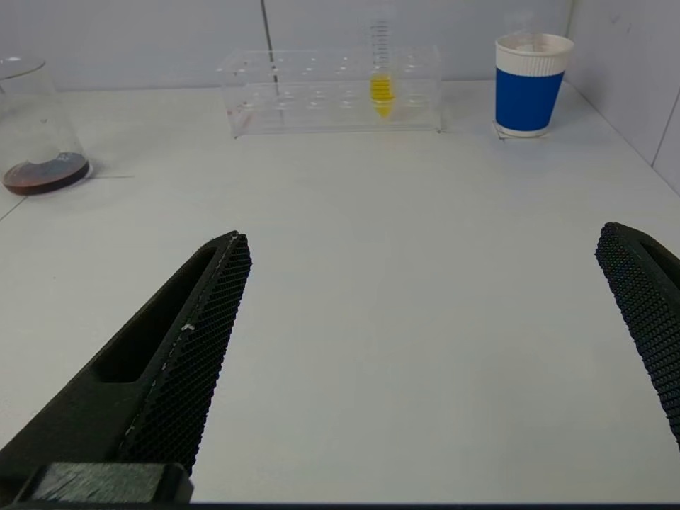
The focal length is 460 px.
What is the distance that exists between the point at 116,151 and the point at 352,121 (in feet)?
0.85

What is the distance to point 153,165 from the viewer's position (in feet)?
1.62

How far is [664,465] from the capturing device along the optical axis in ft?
0.66

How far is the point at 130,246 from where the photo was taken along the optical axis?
0.38 metres

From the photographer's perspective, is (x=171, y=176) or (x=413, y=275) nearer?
(x=413, y=275)

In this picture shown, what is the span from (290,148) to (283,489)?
1.194 ft

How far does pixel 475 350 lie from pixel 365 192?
0.650ft

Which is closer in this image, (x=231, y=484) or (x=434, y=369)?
(x=231, y=484)

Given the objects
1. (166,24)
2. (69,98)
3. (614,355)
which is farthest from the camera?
(69,98)

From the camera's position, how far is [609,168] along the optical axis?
420mm

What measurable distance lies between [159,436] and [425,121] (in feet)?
1.64

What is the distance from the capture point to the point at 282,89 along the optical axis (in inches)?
20.65

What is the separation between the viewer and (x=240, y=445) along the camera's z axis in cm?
23.5

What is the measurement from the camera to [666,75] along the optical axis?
15.36 inches

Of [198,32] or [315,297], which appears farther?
[198,32]

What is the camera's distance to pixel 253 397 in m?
0.26

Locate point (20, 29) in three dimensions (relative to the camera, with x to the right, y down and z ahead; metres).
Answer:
(-0.422, -0.300, 0.662)

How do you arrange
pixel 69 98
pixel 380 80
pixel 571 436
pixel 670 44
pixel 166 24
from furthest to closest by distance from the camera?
pixel 69 98, pixel 166 24, pixel 380 80, pixel 670 44, pixel 571 436

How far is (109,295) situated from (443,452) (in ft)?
0.81

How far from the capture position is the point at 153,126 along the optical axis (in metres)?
0.58

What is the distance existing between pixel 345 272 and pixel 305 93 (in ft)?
0.90

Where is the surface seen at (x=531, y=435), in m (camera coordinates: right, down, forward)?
(0.095, 0.090, 0.219)

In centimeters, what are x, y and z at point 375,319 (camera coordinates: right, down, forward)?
(2.4, 4.1, 29.3)
